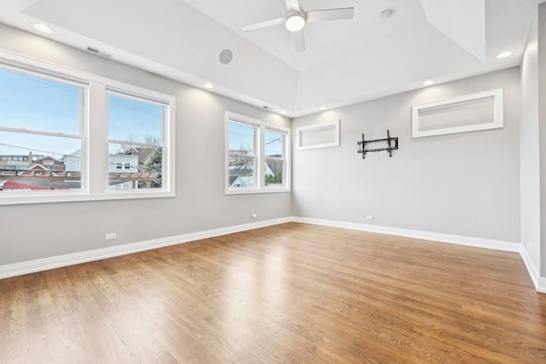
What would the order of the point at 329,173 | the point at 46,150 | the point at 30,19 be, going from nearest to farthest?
1. the point at 30,19
2. the point at 46,150
3. the point at 329,173

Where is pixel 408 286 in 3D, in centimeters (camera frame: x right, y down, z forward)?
(144, 112, 259)

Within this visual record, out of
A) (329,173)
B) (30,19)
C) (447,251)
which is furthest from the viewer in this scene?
(329,173)

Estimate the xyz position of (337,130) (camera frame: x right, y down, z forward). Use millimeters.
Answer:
(1572, -1253, 5874)

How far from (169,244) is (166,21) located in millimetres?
3433

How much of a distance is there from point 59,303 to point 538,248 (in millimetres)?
4815

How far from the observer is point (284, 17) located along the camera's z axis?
2.95m

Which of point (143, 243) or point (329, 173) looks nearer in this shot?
point (143, 243)

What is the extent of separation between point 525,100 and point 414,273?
278cm

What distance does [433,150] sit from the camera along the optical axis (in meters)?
4.58

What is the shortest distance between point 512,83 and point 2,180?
729 cm

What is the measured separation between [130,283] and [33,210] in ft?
5.36

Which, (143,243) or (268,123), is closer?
(143,243)

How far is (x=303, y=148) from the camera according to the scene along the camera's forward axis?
21.6 ft

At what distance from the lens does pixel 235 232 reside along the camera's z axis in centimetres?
524

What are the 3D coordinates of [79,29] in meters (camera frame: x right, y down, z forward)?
(-2.33, -1.83, 2.89)

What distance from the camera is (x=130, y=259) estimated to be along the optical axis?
349 centimetres

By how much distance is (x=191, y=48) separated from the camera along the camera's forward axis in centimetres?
373

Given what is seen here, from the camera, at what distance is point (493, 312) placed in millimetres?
2080

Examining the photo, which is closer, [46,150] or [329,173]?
[46,150]

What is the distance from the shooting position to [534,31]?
8.95 ft

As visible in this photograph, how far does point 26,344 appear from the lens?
1654mm

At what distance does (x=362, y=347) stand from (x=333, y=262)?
178 cm
